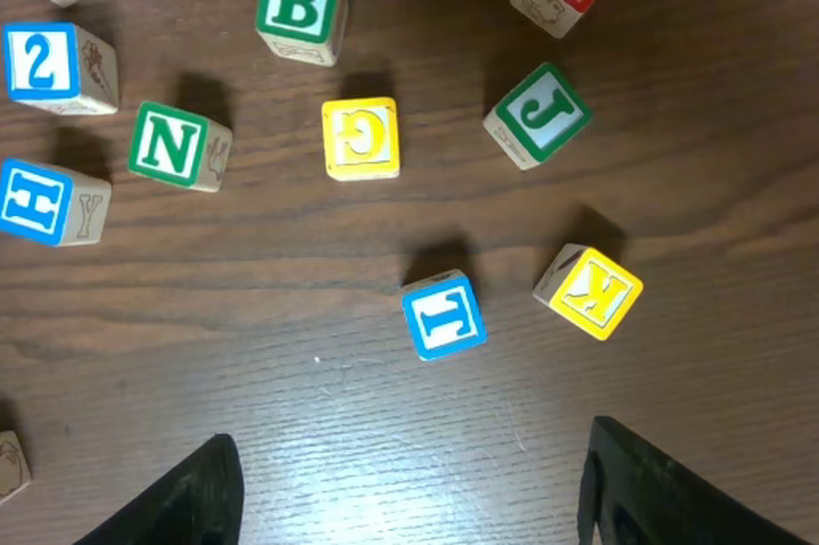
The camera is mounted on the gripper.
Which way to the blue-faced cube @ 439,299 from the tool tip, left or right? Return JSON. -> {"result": "right"}
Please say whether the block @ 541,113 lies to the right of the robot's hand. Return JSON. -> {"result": true}
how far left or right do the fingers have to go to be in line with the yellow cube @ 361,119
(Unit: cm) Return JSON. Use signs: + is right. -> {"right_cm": -1.7}
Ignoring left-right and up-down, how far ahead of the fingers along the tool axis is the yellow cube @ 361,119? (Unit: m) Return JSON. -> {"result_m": 0.145}
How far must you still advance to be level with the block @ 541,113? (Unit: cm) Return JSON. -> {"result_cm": 14.7}
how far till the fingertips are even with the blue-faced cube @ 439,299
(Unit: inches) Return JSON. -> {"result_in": 4.8}
